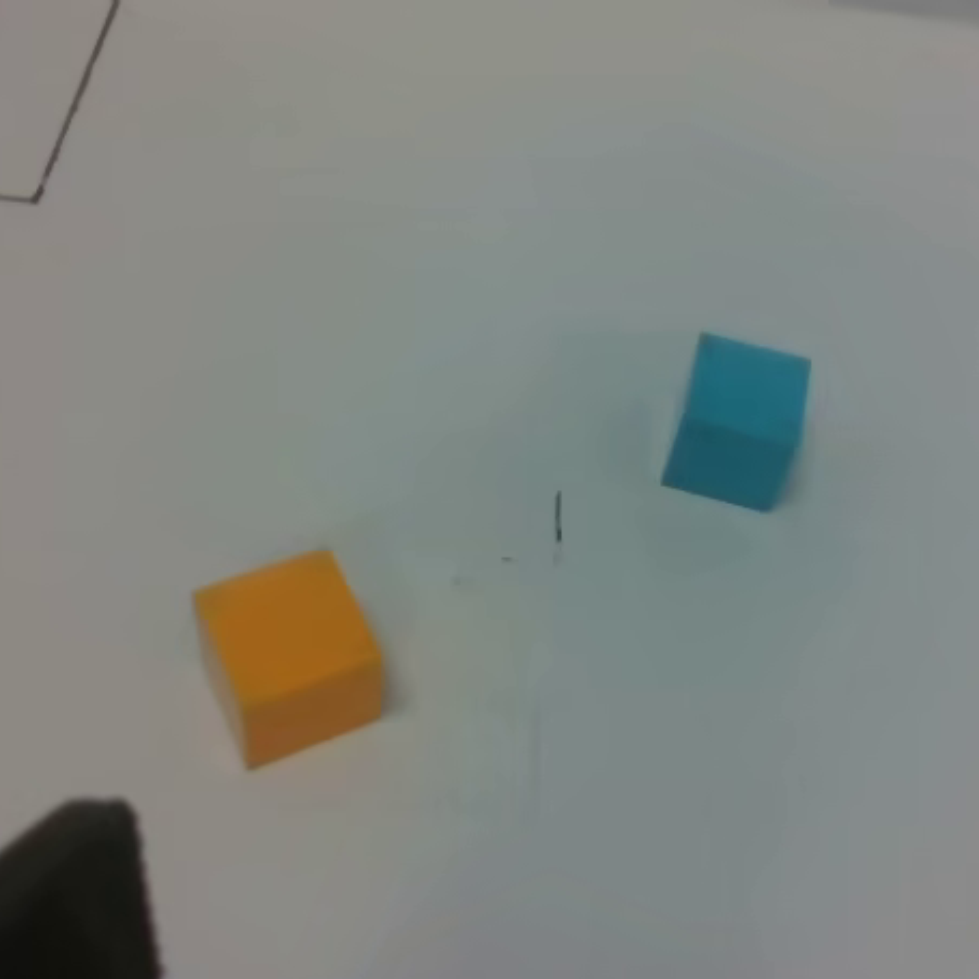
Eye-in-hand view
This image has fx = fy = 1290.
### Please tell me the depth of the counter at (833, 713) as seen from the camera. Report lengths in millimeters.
412 millimeters

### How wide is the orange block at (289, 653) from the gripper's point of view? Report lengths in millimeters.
43 millimeters

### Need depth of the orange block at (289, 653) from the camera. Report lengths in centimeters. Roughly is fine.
36 centimeters

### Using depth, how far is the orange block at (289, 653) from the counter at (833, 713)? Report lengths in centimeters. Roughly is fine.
17 centimeters

